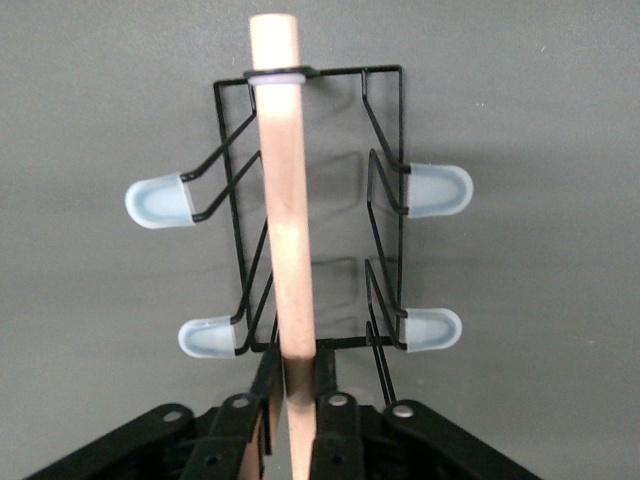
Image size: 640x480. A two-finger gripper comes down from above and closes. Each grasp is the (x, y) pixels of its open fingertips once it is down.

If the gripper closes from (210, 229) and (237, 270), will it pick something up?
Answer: No

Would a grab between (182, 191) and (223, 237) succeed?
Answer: Yes

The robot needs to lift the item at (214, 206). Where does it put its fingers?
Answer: [[202, 183], [234, 227]]

